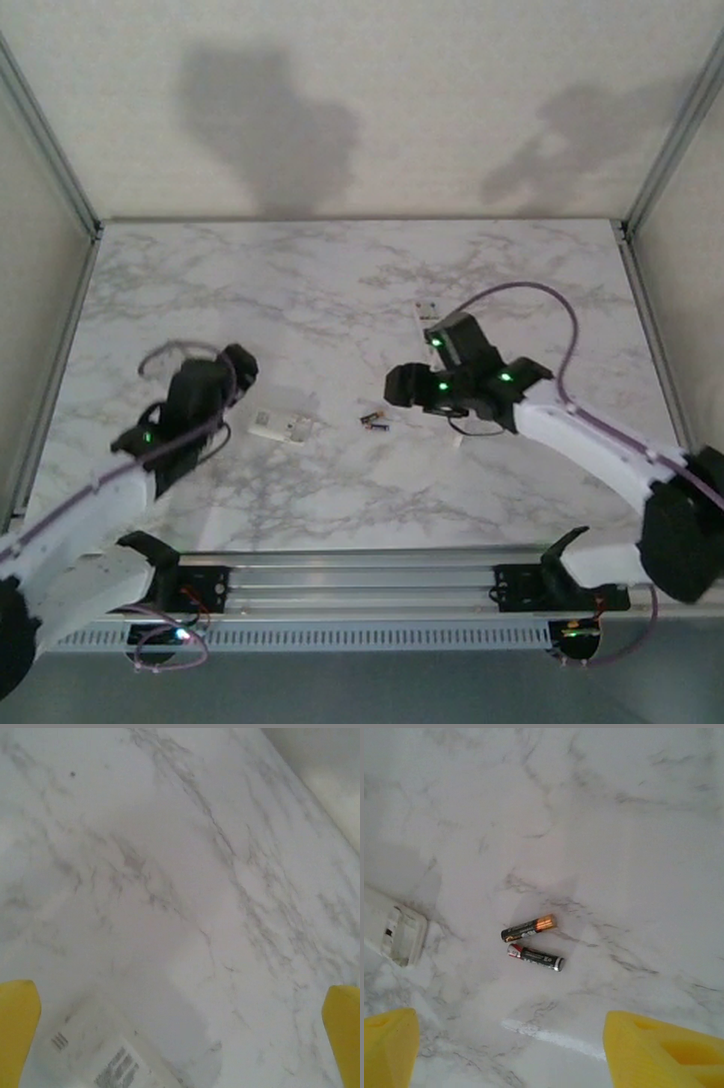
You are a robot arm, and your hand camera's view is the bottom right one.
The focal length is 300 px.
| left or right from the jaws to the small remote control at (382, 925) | left |
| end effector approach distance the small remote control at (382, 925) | 7 inches |
